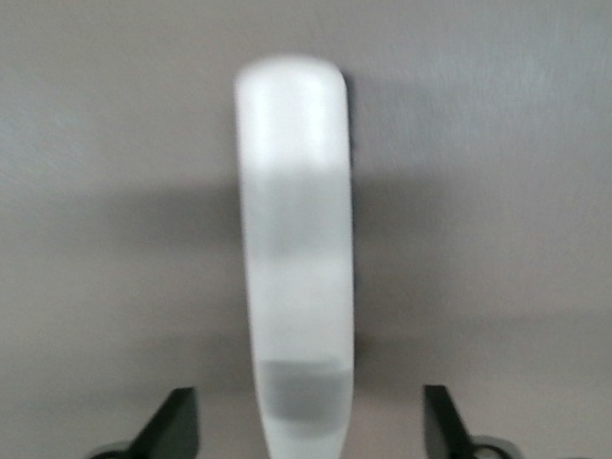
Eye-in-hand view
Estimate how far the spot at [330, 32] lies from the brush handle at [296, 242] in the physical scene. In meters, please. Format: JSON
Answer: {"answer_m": 0.09}
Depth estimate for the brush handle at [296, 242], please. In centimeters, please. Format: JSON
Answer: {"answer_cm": 17}
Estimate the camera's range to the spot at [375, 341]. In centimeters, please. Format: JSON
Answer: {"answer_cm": 22}
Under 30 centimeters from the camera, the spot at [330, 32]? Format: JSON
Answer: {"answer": true}
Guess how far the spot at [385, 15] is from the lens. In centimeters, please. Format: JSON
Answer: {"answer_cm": 19}
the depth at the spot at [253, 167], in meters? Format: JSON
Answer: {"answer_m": 0.17}
